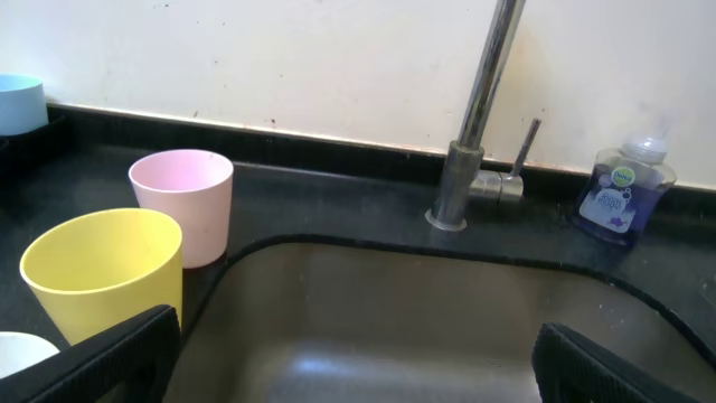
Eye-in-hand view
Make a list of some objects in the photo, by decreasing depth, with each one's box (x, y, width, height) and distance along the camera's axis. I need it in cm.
- metal sink: [166, 244, 550, 159], 40.2 cm
- purple soap bottle: [572, 137, 105, 109], 40.0 cm
- light blue cup: [0, 74, 48, 61], 39.1 cm
- black tray: [0, 116, 73, 63], 38.9 cm
- metal faucet: [425, 0, 115, 231], 37.3 cm
- pink cup: [129, 150, 105, 119], 30.5 cm
- yellow cup: [20, 208, 162, 137], 22.6 cm

